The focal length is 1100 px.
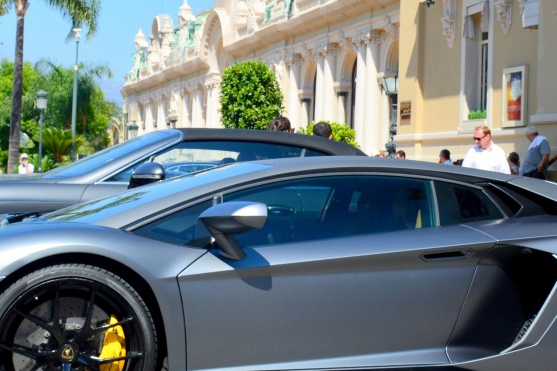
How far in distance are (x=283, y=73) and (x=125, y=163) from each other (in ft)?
134

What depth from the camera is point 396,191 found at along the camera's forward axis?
4.88 meters

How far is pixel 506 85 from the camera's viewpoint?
2134 cm

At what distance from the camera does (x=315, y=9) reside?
42.6m

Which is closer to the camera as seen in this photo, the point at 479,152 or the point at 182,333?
the point at 182,333

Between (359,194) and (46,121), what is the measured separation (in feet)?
246

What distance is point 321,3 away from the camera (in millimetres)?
42136

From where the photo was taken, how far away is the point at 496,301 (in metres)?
4.75

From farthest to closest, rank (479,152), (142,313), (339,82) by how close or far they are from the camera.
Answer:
(339,82) > (479,152) > (142,313)

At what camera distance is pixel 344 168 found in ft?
15.9

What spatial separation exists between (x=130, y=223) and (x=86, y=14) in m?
37.3

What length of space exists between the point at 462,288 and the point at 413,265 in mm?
237

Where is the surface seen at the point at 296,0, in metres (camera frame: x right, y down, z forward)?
(0.75, -7.68, 45.39)

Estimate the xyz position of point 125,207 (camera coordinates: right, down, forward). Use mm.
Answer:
(-655, 93, 4729)

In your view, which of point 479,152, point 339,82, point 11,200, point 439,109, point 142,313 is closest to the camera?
point 142,313

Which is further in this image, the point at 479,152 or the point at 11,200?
the point at 479,152

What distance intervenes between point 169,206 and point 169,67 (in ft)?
213

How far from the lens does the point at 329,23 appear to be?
42738 mm

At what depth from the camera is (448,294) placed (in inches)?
184

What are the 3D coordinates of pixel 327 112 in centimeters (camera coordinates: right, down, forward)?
(192, -286, 4297)

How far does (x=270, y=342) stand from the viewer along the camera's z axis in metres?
4.47

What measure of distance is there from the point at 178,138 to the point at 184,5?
207 ft

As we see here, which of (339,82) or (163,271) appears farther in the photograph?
(339,82)
